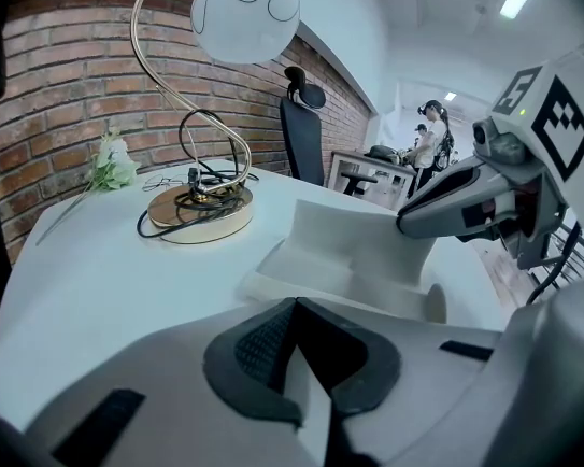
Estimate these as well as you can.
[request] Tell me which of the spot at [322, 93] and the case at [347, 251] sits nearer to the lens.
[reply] The case at [347, 251]
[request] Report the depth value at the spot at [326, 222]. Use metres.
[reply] 0.165 metres
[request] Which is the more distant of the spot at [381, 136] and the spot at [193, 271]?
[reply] The spot at [381, 136]
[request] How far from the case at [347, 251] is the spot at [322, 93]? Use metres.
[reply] 0.985 metres
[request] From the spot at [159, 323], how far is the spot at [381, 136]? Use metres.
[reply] 3.424 metres
